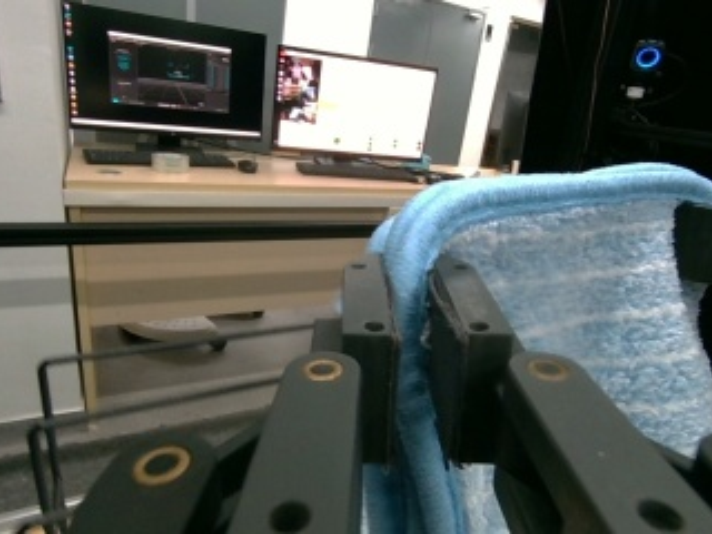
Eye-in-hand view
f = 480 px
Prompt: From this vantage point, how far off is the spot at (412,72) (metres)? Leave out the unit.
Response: 1.80

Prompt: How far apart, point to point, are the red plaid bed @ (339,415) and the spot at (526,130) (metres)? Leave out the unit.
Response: can't see any red plaid bed

